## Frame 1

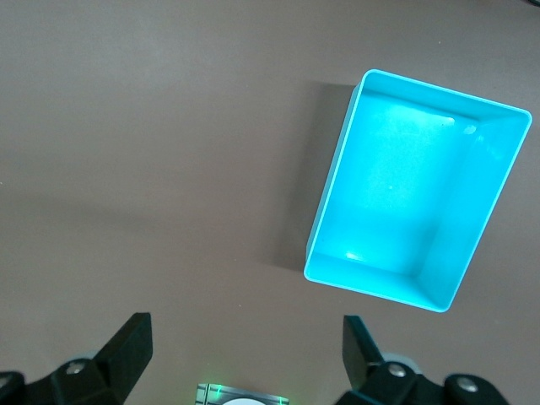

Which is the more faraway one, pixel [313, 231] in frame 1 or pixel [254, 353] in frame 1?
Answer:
pixel [254, 353] in frame 1
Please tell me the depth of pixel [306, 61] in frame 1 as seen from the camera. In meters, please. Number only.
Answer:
0.526
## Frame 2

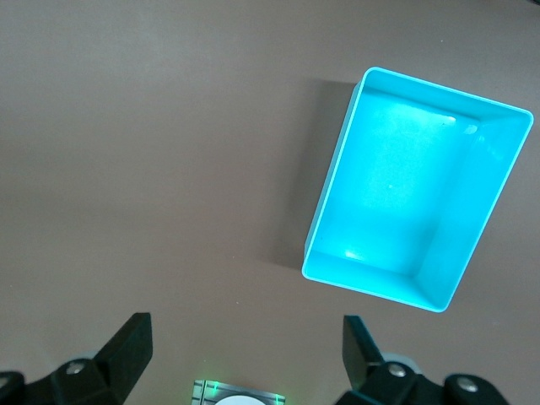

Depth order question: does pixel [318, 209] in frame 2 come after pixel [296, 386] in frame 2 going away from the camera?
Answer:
no
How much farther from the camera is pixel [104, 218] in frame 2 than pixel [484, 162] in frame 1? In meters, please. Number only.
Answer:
0.097
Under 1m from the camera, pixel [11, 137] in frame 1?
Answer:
yes
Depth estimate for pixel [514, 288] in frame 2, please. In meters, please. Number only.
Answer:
0.605
